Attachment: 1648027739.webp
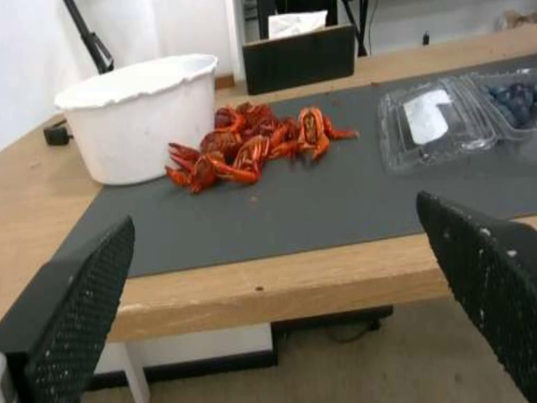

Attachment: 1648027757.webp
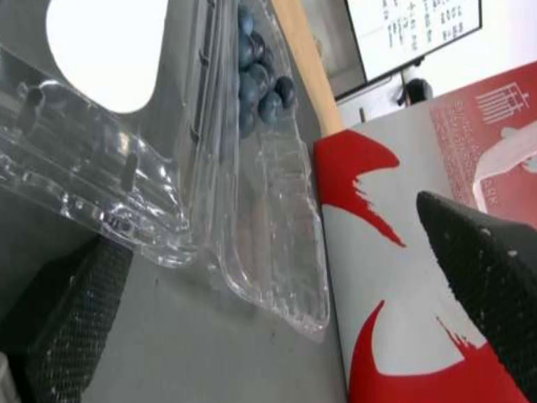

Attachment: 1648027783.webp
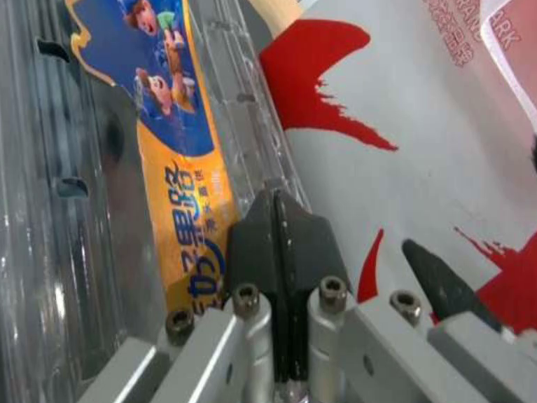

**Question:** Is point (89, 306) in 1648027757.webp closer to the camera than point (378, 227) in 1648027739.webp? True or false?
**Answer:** True.

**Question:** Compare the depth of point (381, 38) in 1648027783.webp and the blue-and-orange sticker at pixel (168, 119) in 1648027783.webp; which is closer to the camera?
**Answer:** blue-and-orange sticker at pixel (168, 119) in 1648027783.webp

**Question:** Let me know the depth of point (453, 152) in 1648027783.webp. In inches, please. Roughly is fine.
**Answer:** 9

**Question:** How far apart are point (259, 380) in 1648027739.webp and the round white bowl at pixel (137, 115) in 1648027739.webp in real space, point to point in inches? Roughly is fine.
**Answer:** 37

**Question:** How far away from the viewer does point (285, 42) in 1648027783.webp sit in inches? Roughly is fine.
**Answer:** 13

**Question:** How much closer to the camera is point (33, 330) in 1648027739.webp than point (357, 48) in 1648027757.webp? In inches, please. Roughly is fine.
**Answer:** 110

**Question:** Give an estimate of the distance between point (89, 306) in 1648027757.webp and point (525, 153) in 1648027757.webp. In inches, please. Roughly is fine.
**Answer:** 13

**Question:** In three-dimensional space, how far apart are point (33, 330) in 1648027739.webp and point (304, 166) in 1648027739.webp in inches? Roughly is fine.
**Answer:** 14

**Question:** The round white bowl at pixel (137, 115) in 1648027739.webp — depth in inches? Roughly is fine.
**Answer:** 15

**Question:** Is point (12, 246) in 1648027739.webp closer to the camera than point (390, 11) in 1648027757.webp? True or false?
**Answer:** True.

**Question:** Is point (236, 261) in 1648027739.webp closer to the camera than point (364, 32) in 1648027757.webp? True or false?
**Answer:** True.

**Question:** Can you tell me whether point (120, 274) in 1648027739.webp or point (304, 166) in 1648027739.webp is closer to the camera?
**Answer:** point (120, 274) in 1648027739.webp

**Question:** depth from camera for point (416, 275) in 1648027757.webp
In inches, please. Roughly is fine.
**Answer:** 14

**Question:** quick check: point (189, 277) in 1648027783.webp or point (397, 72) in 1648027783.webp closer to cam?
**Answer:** point (189, 277) in 1648027783.webp

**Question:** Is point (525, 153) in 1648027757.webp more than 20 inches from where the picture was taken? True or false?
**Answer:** False.

